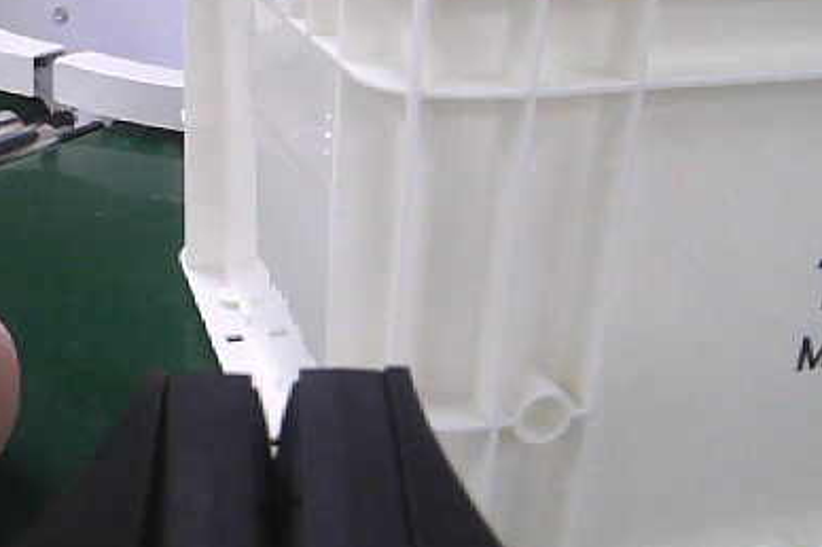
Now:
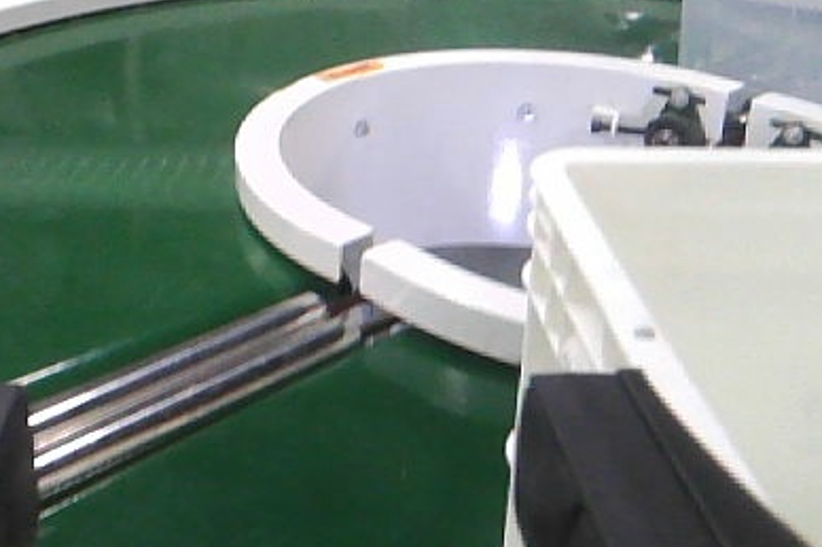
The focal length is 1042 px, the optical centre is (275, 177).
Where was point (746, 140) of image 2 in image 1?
hidden
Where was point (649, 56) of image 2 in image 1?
out of view
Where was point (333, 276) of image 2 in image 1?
[27, 92]
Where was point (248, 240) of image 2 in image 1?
out of view
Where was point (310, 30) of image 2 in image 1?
out of view
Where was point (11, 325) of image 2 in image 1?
out of view
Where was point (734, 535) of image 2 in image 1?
on the gripper
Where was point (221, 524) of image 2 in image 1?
out of view
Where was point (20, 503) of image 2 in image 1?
on the gripper
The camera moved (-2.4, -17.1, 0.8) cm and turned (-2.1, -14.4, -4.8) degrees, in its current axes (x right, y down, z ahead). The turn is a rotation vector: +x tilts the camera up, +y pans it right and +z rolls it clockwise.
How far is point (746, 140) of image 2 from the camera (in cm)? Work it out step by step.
In image 1: hidden, so can't triangulate
Estimated depth ≈ 107.0 cm
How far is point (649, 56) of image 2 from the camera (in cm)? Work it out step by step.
In image 1: out of view, so can't triangulate
Estimated depth ≈ 131.3 cm
